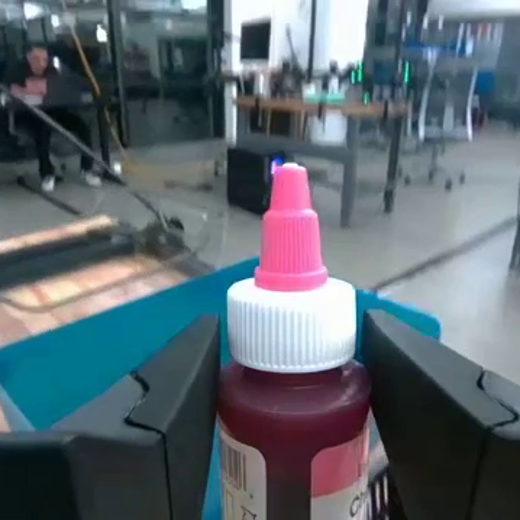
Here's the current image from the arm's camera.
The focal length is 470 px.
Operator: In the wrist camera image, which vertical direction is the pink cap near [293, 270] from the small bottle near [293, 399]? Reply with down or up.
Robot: up
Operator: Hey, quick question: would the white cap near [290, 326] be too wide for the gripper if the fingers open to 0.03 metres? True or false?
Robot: false
